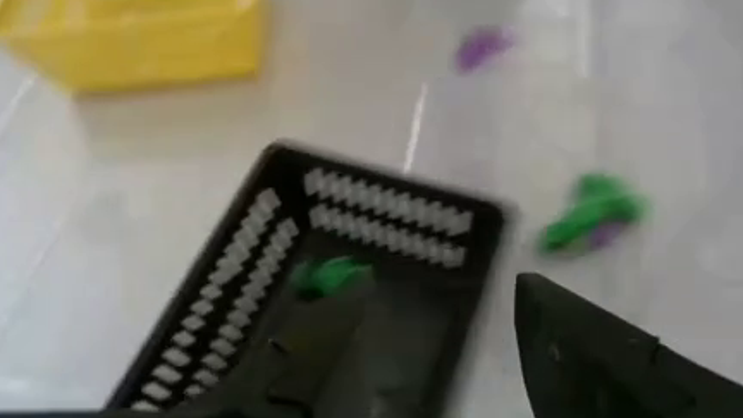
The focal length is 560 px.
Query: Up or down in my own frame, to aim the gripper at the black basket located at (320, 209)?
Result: It's down in the gripper's frame.
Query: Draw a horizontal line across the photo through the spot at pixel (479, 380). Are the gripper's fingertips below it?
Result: No.
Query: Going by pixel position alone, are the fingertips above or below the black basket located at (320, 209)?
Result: In the photo, the fingertips are below the black basket located at (320, 209).
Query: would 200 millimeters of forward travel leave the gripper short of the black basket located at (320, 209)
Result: no
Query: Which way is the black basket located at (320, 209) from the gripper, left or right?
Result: Left for the black basket located at (320, 209).
